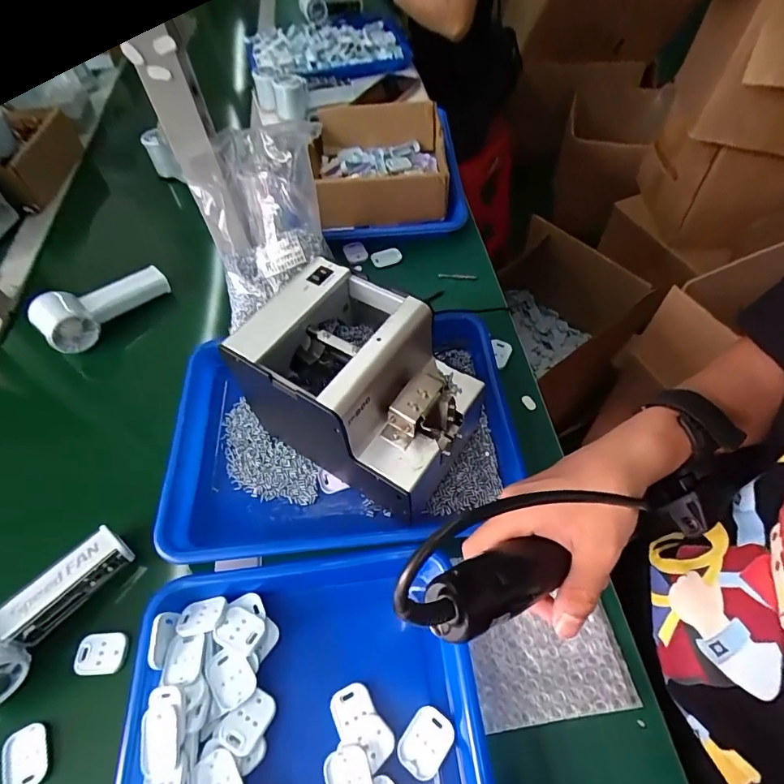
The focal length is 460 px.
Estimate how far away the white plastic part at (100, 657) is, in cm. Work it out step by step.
Edges: (75, 654), (126, 654)
Real span ≈ 4.2 cm
Span in the image = 126 - 75 = 51 px
Distance = focal length · real span / span in the image = 460 · 4.2 / 51 = 37.9 cm
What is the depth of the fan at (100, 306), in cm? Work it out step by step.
Edges: (29, 323), (171, 287)
Real span ≈ 17.6 cm
Span in the image = √((171 - 29)² + (323 - 287)²) = 146 px
Distance = focal length · real span / span in the image = 460 · 17.6 / 146 = 55.5 cm
